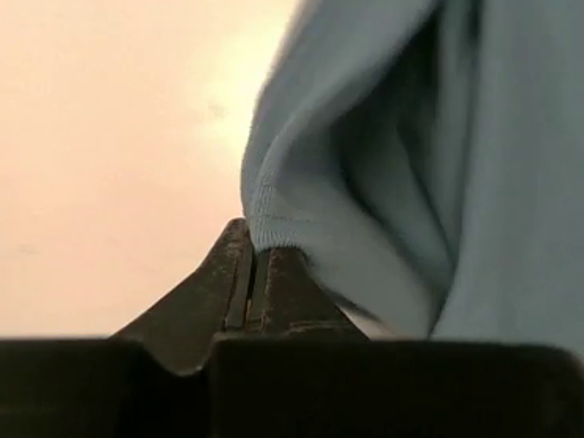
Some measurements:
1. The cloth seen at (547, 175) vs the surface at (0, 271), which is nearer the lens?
the cloth seen at (547, 175)
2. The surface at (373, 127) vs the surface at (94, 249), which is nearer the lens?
the surface at (373, 127)
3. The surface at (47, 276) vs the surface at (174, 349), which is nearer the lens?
the surface at (174, 349)
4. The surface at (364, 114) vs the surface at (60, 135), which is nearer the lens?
the surface at (364, 114)
